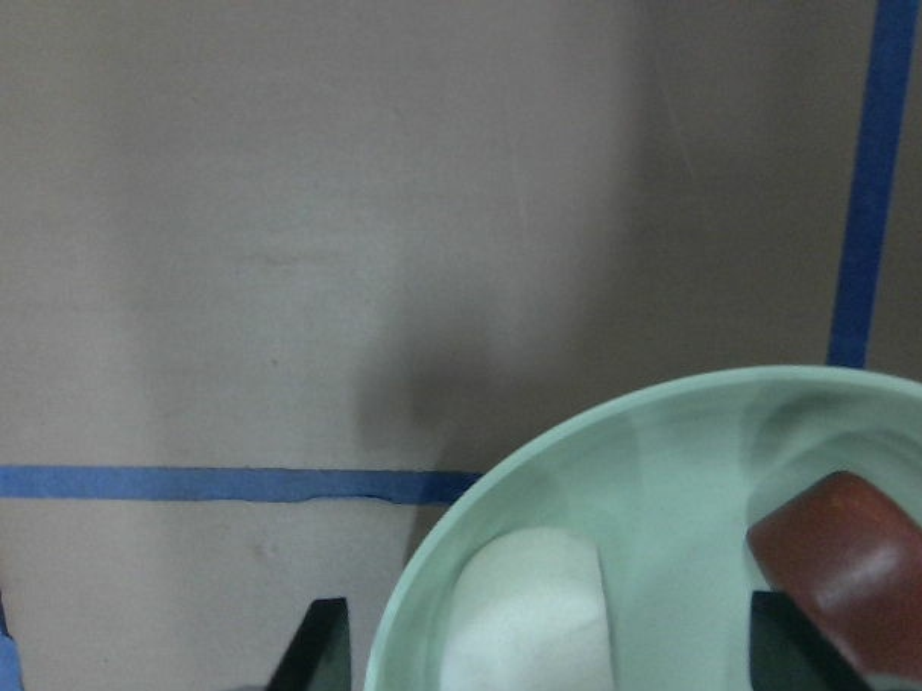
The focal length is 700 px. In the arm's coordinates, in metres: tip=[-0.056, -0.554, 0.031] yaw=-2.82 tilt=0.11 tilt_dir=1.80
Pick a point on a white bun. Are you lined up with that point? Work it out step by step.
White bun: at (524, 638)
Spot straight below the gripper: (544, 619)
Gap right in the image: about -0.005 m
Gap up in the image: about -0.002 m
Image right, in the arm's axes = (cos(yaw), sin(yaw)) = (cos(-2.82), sin(-2.82)) = (-0.949, -0.316)
Image up, in the arm's axes = (-sin(yaw), cos(yaw)) = (0.316, -0.949)
Move = gap right * image right + gap up * image up = -0.005 * (-0.949, -0.316) + (-0.002) * (0.316, -0.949) = (0.004, 0.003) m
Target = tip + move = (-0.056, -0.554) + (0.004, 0.003) = (-0.052, -0.551) m
Length of the move = sqrt(0.004^2 + 0.003^2) = 0.005 m
Lined up (within 0.02 m)? 0.005 < 0.02, so yes
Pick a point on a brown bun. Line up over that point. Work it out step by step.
Brown bun: at (858, 570)
Spot straight below the gripper: (544, 619)
Gap right in the image: about 0.072 m
Gap up in the image: about 0.010 m
Image right, in the arm's axes = (cos(yaw), sin(yaw)) = (cos(-2.82), sin(-2.82)) = (-0.949, -0.316)
Image up, in the arm's axes = (-sin(yaw), cos(yaw)) = (0.316, -0.949)
Move = gap right * image right + gap up * image up = 0.072 * (-0.949, -0.316) + 0.010 * (0.316, -0.949) = (-0.065, -0.032) m
Target = tip + move = (-0.056, -0.554) + (-0.065, -0.032) = (-0.121, -0.586) m
Length of the move = sqrt((-0.065)^2 + (-0.032)^2) = 0.072 m
Lined up to begin with (within 0.02 m)? 0.072 >= 0.02, so no
